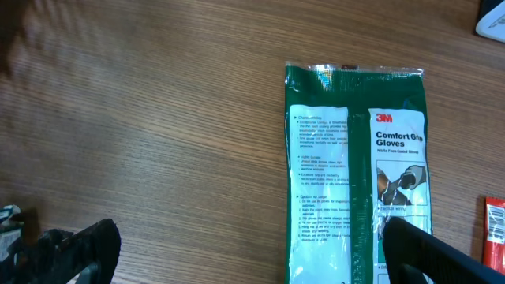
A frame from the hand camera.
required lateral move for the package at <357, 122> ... Right.
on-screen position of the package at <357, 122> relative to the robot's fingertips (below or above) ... Above.
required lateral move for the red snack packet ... Right.
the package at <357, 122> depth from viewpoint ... 23.0 centimeters.
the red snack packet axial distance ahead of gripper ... 11.2 centimeters.
